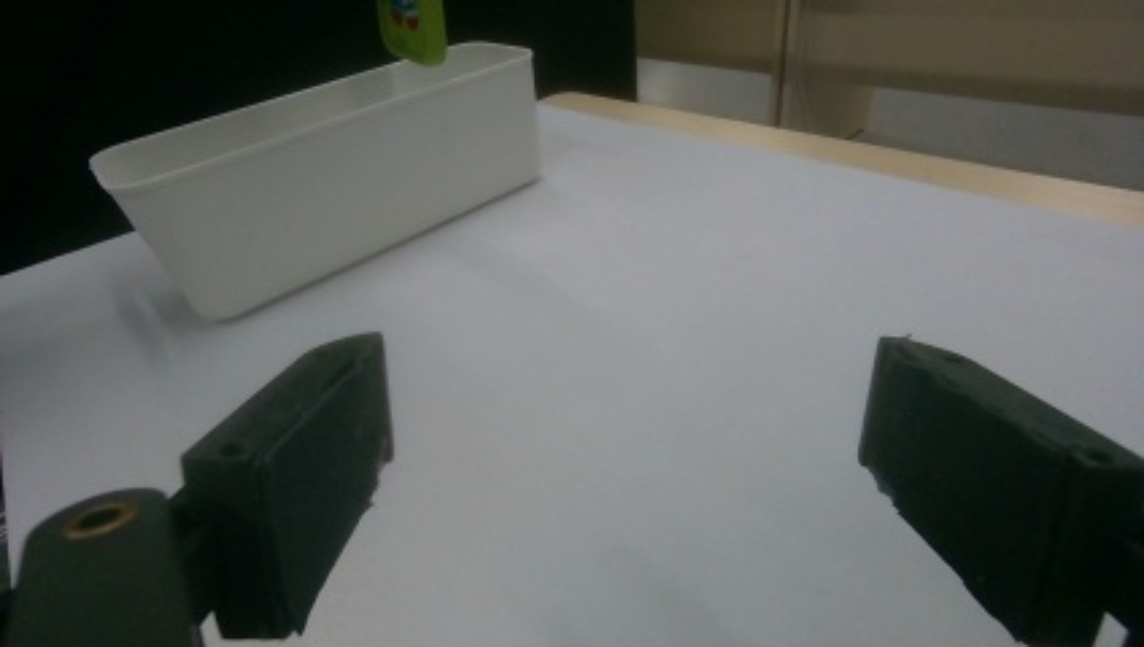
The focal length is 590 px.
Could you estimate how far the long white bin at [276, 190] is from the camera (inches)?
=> 13.3 inches.
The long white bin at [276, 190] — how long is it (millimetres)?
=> 257 millimetres.
